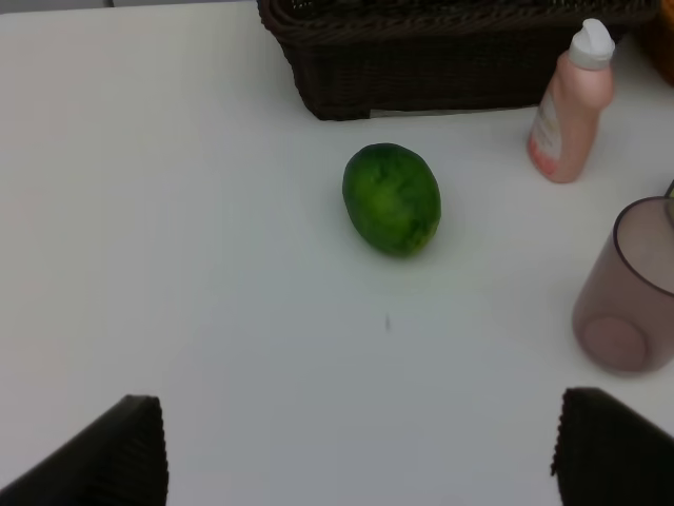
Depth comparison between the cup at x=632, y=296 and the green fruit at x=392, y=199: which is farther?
the green fruit
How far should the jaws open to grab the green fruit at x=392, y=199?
2.5 inches
